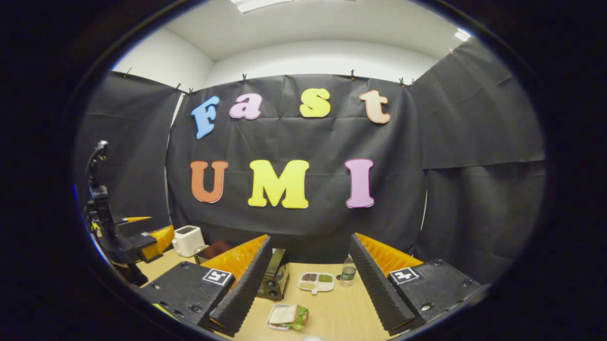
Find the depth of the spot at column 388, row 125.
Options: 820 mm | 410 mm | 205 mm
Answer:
820 mm
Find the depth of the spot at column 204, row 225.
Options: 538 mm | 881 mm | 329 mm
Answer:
881 mm
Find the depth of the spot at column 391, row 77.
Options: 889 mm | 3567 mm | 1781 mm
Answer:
889 mm
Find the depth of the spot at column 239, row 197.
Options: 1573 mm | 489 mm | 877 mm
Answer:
877 mm
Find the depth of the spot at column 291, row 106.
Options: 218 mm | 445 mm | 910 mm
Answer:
910 mm
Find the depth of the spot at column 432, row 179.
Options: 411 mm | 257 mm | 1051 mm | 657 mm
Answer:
657 mm
